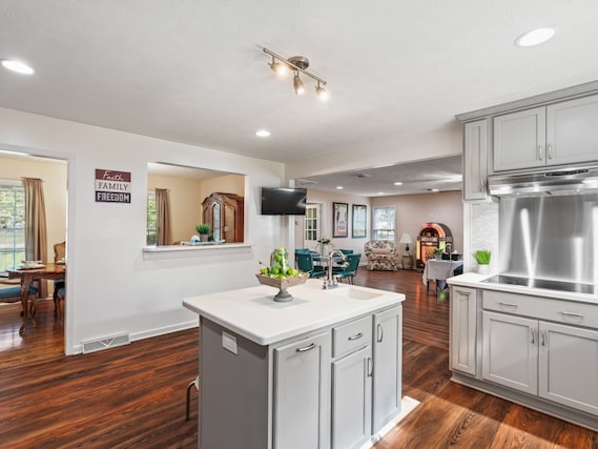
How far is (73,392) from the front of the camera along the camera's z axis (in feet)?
7.87

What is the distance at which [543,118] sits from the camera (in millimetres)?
2475

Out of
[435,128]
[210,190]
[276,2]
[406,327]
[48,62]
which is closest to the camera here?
[276,2]

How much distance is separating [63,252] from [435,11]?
229 inches

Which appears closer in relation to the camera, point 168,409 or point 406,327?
point 168,409

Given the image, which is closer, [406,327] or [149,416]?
[149,416]

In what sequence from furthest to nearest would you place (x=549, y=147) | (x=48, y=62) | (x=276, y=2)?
(x=549, y=147) > (x=48, y=62) > (x=276, y=2)

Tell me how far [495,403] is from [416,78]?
2.52m

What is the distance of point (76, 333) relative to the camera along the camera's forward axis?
307 centimetres

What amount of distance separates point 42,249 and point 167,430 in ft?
16.2

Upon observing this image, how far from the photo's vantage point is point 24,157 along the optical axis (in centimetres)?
485

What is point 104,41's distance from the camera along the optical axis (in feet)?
5.54

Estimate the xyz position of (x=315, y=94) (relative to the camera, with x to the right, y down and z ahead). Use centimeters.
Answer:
(13, -102, 243)

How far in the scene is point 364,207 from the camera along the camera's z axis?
10.5m

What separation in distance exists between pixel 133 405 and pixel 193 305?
1.16 metres

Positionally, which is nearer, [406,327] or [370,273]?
[406,327]

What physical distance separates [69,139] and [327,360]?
3235 mm

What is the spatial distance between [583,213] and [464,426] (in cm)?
196

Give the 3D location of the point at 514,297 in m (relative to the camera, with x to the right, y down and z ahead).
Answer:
(1.63, 0.55, 2.41)

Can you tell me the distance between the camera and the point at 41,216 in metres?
5.19

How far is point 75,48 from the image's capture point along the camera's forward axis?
1754mm

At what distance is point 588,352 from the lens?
6.99 ft

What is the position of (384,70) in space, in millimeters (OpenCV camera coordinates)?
(561, -1019, 2075)
